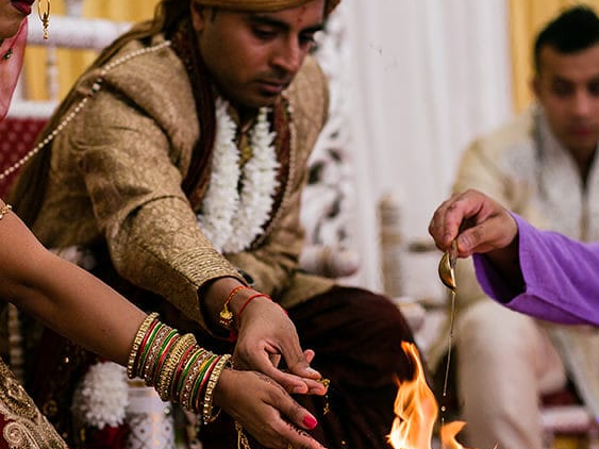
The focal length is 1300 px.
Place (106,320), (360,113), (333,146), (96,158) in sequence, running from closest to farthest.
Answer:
1. (106,320)
2. (96,158)
3. (333,146)
4. (360,113)

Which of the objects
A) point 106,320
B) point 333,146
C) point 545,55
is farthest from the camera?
point 545,55

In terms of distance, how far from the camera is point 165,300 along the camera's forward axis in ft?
7.96

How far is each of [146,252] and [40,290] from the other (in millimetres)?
448

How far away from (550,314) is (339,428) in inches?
16.9

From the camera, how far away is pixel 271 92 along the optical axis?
258cm

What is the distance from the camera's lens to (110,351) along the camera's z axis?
5.72 ft

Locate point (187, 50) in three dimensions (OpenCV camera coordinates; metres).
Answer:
(-0.22, -0.35, 2.62)

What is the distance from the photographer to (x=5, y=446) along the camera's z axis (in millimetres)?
1772

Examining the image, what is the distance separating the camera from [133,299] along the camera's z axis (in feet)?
7.95

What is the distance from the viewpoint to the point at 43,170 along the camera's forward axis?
8.73ft

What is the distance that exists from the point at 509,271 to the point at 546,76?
2286 mm

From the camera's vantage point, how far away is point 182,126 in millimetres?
2502

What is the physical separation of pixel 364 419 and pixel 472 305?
5.28ft

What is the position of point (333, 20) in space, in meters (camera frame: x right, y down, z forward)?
(0.08, -0.51, 3.27)

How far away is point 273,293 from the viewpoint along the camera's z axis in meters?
2.66

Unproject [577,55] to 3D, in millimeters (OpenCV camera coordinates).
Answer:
(924, -561, 4410)

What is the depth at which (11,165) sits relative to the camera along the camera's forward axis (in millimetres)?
3041

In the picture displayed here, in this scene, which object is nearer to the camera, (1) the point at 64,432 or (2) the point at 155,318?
(2) the point at 155,318

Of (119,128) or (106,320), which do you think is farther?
(119,128)

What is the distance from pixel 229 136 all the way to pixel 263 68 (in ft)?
0.54

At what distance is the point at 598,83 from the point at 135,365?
302cm

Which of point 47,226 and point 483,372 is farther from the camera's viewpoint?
point 483,372
